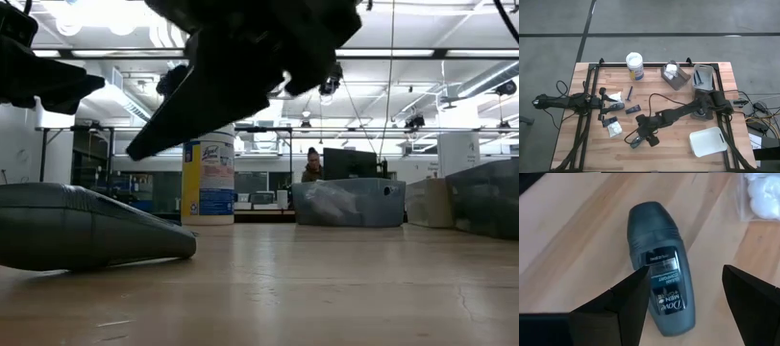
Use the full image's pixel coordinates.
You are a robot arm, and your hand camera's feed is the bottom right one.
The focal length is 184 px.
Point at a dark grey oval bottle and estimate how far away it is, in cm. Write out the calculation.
Location: (658, 266)
Edge pixels: (646, 202), (676, 335)
Span in pixels = √((676 − 646)² + (335 − 202)²) = 136 px
True span ≈ 11.0 cm
Depth = focal length × true span ÷ span in pixels = 184 × 11.0 ÷ 136 = 14.9 cm
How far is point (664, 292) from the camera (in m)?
0.139
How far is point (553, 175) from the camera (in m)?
0.210
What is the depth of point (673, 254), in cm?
14.3
